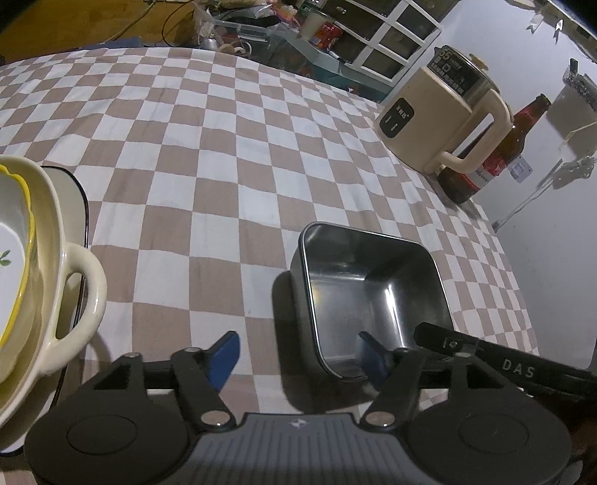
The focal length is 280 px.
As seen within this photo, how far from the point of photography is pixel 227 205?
8.79 inches

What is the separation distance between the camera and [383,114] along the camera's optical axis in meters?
0.41

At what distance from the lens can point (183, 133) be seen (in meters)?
0.24

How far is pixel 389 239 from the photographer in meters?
0.22

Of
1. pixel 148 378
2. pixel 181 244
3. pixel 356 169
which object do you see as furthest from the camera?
pixel 356 169

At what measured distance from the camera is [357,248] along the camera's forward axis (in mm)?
220

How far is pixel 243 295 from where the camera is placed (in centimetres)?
19.4

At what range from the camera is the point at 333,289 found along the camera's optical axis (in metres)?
0.23

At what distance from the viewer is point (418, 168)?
0.41 metres

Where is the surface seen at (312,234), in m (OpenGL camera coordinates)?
(0.011, 0.028, -0.193)

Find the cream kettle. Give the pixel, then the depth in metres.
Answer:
(443, 112), 0.326 metres

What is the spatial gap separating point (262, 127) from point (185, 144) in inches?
4.10

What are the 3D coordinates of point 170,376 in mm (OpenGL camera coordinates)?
(-42, -34, -82)

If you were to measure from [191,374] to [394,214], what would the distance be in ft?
1.00

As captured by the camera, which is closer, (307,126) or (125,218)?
(125,218)

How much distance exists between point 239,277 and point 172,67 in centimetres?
34.9

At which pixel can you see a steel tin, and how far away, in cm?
(367,299), 24.0 cm

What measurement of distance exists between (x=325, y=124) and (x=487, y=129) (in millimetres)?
254

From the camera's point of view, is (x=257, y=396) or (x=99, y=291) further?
(x=257, y=396)
